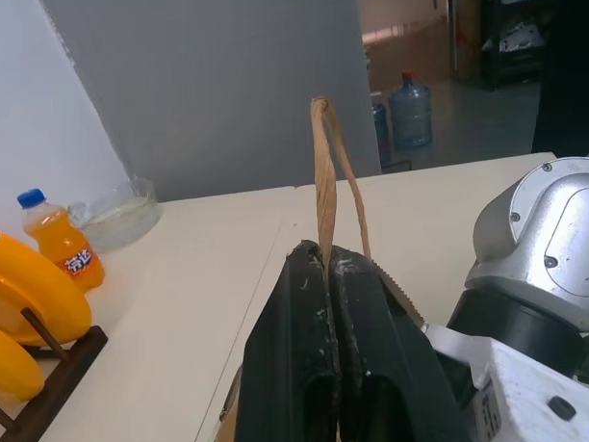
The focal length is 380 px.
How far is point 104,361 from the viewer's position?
1.328ft

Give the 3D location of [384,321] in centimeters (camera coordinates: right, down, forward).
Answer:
(1.5, 1.7, 6.5)

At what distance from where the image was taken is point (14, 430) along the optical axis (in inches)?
13.02

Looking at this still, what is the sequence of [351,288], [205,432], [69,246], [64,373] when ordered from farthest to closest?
1. [69,246]
2. [64,373]
3. [205,432]
4. [351,288]

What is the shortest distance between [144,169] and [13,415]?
53.4 cm

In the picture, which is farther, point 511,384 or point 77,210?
point 77,210

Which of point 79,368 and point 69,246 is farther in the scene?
point 69,246

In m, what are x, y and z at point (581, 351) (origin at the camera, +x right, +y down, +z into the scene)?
(0.108, 0.049, 0.143)

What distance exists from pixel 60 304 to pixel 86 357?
0.250 feet

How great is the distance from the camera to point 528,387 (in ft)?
0.352

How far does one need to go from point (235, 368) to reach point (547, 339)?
0.919ft

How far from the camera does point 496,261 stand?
6.38 inches

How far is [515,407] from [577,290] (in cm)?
6.6

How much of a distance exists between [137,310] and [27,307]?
13.3 cm

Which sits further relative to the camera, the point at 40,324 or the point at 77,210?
the point at 77,210

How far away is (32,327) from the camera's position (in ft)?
1.228

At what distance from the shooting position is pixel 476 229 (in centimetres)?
18.6

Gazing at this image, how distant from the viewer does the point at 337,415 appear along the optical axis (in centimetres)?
6.0

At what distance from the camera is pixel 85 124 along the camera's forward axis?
71.1 centimetres

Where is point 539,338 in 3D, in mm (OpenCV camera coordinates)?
(91, 44, 140)

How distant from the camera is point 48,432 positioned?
1.128 feet

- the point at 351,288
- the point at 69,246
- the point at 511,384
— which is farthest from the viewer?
the point at 69,246

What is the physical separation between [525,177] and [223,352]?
31.0cm
